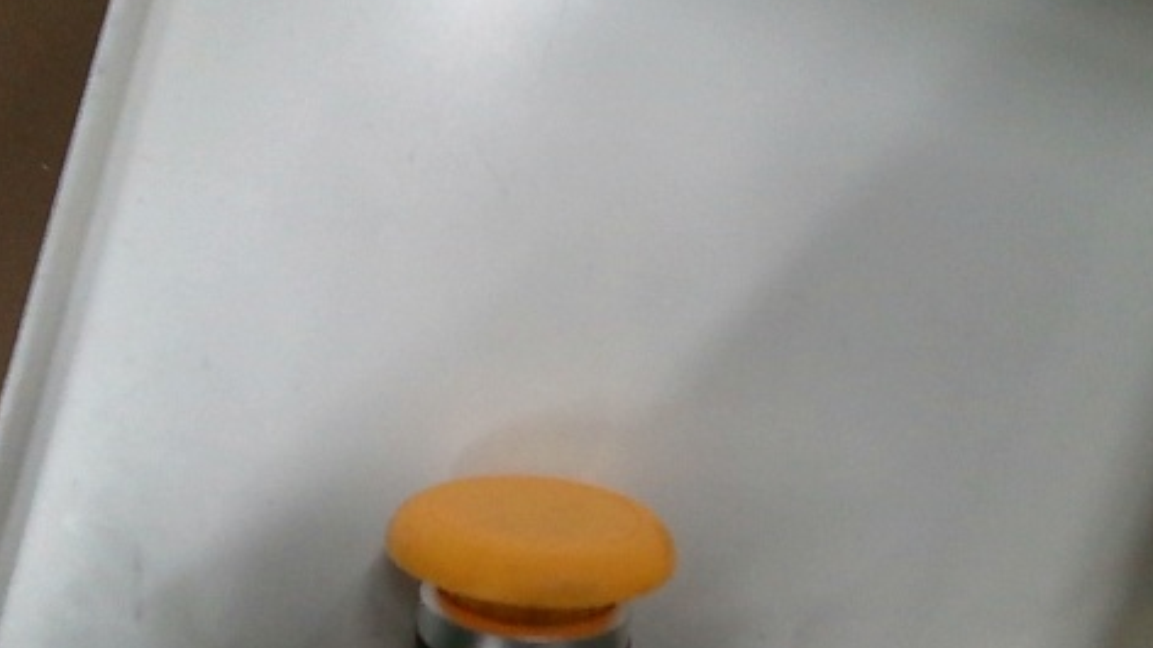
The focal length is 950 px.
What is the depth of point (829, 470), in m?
0.147
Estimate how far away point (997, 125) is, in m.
0.142
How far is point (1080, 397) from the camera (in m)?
0.148
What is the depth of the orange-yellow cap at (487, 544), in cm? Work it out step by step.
Actual size ≈ 3.7 cm
Opposite edges: (389, 544), (670, 544)
Apparent size = 670 - 389 = 281 px
Depth = focal length × actual size / apparent size = 950 × 3.7 / 281 = 12.5 cm
